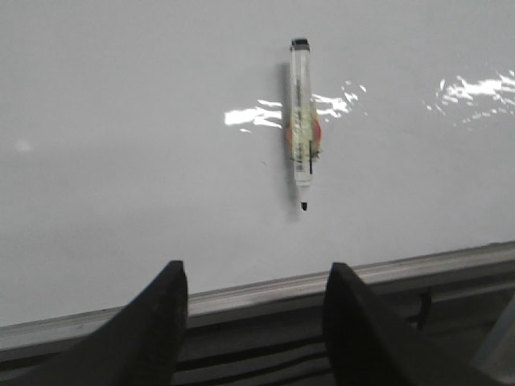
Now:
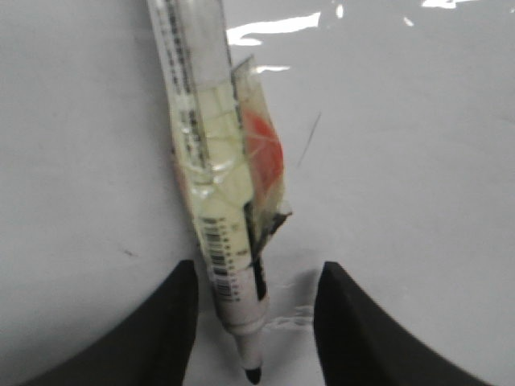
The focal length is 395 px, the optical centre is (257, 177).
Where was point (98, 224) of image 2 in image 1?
[256, 150]
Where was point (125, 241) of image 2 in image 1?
[263, 158]
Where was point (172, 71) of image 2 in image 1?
[295, 100]
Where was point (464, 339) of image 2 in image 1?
[394, 226]
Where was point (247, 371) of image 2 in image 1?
[302, 203]
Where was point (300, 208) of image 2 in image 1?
[325, 155]
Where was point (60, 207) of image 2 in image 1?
[245, 143]
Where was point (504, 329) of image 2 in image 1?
[413, 225]
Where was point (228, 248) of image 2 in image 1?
[303, 153]
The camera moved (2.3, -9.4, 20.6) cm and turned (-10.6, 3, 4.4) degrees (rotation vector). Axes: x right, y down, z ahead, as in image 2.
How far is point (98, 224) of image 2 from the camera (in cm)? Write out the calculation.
Same point in image 1: (256, 150)
Lens distortion: small
Corrected for the turn = (256, 150) rotated by (10.6, -3, -4.4) degrees = (230, 76)
Disparity in y = 76 − 224 = -148 px
Pixels from centre = 76 − 177 = -101 px
Depth = (focal length × move down − pixels from centre × move ahead) / disparity = (395 × (-9.4) − (-101) × 20.6) / (-148) = (-3713 − (-2080.6)) / (-148) = -1632.4 / (-148) = 11.0 cm
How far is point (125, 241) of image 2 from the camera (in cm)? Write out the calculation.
Same point in image 1: (263, 158)
Lens distortion: small
Corrected for the turn = (263, 158) rotated by (10.6, -3, -4.4) degrees = (238, 84)
Disparity in y = 84 − 241 = -157 px
Pixels from centre = 84 − 177 = -93 px
Depth = (focal length × move down − pixels from centre × move ahead) / disparity = (395 × (-9.4) − (-93) × 20.6) / (-157) = (-3713 − (-1915.8)) / (-157) = -1797.2 / (-157) = 11.4 cm
